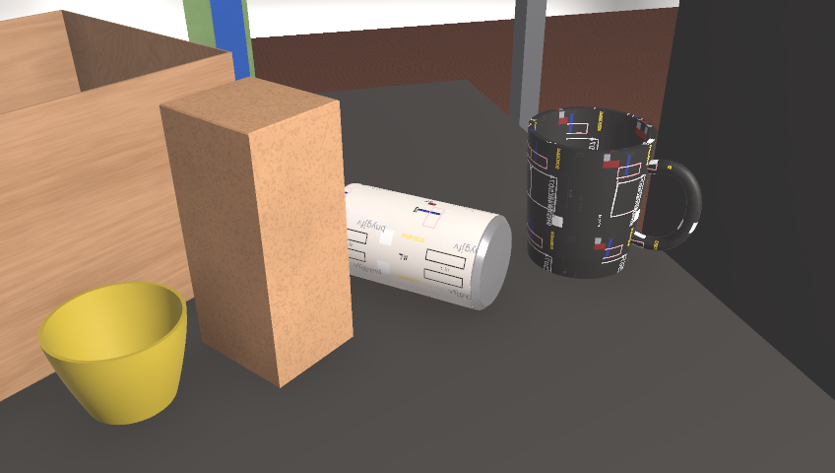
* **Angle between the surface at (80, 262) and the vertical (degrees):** 0 degrees
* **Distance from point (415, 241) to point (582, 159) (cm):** 12.5 cm
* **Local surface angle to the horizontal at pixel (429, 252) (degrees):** 63 degrees
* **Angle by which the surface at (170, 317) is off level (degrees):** 78 degrees
